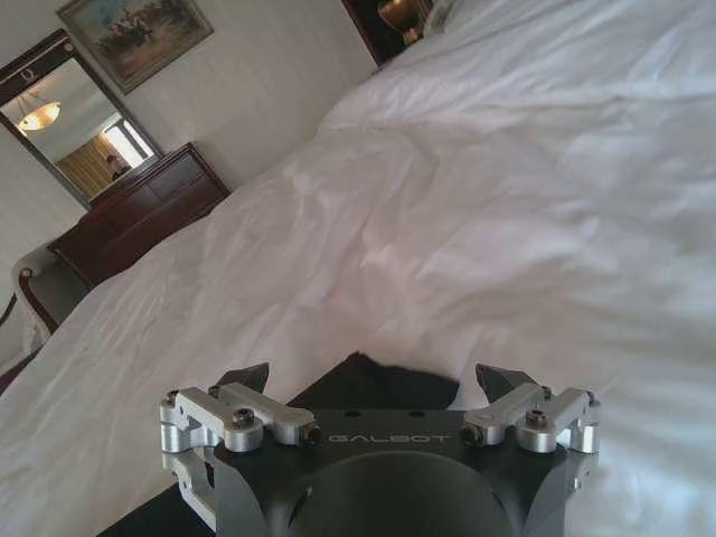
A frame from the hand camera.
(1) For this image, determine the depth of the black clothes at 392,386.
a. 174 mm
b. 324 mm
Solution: b.
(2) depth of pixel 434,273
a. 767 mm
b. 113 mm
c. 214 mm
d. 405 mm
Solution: d.
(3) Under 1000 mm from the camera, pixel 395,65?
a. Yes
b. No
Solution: b.
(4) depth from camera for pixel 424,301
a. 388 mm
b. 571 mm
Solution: a.
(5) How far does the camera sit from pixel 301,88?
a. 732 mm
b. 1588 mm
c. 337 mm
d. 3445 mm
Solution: d.
